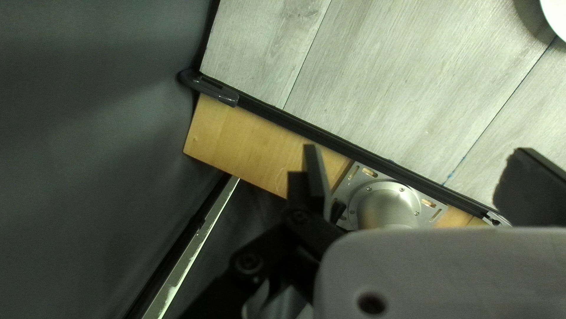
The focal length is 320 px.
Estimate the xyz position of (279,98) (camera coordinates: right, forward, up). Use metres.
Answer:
(-0.001, 0.535, 0.103)

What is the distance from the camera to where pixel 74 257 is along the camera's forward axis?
303 millimetres

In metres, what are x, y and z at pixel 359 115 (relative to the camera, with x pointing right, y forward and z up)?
(0.131, 0.525, 0.073)

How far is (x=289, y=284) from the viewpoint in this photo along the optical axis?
0.366 feet

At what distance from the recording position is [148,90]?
0.355 metres

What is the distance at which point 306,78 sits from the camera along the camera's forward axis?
515mm

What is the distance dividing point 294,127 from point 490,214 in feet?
1.186

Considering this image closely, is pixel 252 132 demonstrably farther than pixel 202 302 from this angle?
Yes

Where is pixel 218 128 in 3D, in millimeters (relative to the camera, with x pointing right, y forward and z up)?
(-94, 492, 48)

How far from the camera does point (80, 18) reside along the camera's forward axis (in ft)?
0.787

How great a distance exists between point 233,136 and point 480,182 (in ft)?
1.386

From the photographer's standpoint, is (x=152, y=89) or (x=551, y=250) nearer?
(x=551, y=250)

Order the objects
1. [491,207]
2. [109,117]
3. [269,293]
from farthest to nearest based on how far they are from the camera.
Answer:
[491,207] → [109,117] → [269,293]

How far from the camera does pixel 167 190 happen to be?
0.460 meters

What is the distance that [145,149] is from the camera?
379 millimetres

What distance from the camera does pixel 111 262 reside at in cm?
36.7

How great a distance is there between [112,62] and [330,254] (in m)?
0.287

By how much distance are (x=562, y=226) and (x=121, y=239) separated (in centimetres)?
39.6

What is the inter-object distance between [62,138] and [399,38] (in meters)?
0.445

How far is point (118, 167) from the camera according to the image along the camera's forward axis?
334mm

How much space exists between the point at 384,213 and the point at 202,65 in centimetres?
36.8

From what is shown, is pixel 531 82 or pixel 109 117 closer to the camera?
pixel 109 117

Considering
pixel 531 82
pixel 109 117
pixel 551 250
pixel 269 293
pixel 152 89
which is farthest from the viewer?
pixel 531 82
